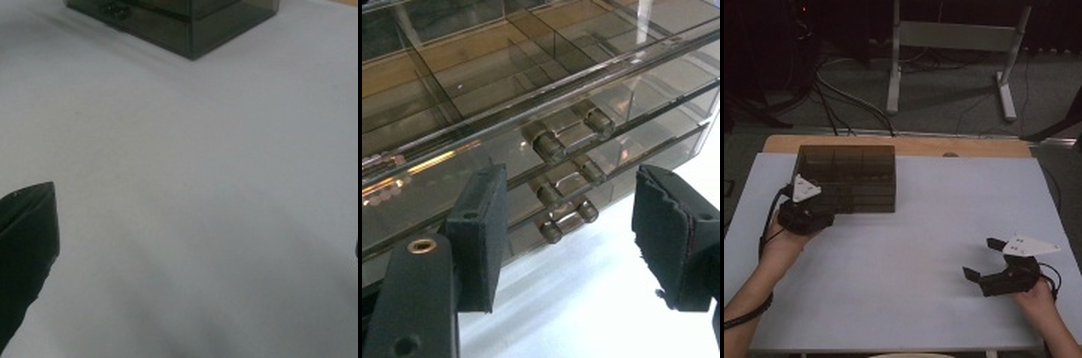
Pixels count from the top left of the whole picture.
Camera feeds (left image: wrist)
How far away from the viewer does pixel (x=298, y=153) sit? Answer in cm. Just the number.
20.9
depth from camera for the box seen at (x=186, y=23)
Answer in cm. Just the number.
27.4
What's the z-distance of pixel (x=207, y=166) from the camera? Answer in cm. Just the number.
20.6
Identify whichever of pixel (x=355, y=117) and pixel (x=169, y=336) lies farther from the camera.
pixel (x=355, y=117)
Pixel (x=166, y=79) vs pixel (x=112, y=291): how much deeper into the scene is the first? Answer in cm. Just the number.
12.4
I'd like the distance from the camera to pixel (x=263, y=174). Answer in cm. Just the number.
19.9
